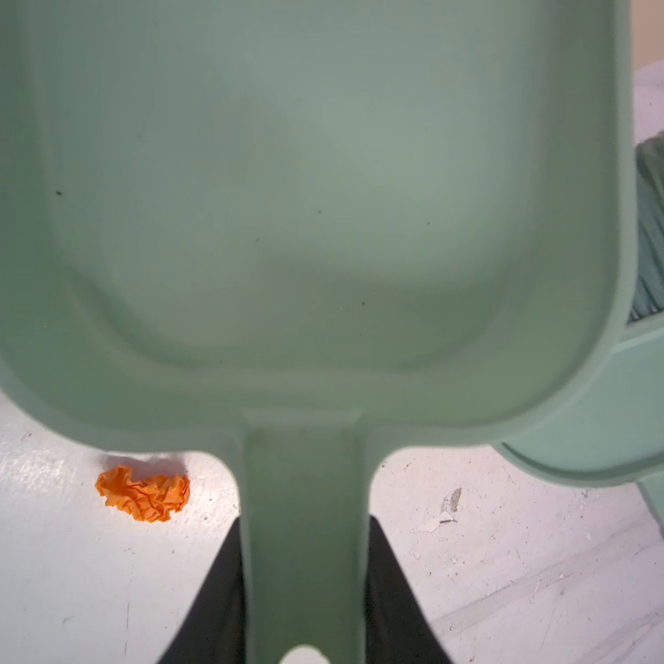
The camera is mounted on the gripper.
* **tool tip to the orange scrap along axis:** 8 centimetres.
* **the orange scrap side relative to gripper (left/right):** Left.
